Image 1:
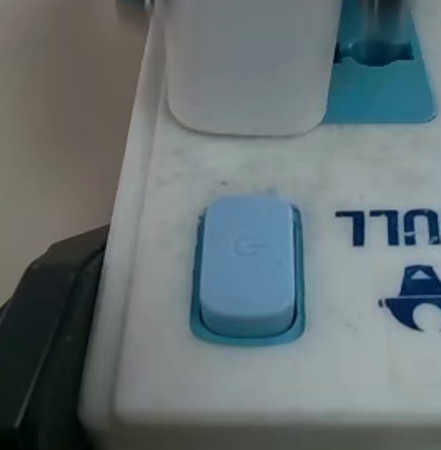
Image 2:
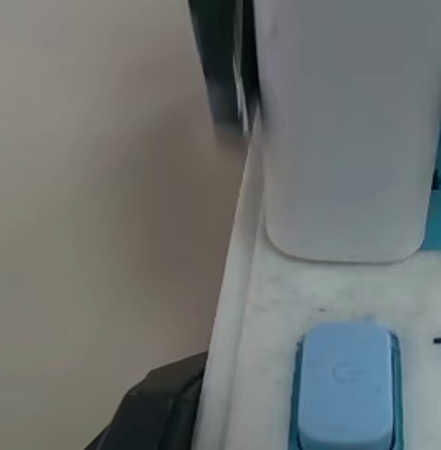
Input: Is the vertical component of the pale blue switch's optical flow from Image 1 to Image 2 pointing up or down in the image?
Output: down
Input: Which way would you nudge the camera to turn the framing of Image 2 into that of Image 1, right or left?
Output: right
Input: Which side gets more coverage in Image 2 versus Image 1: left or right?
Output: left
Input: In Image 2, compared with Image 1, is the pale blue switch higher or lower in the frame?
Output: lower
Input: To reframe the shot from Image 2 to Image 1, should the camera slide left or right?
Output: right
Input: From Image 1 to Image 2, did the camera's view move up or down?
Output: up
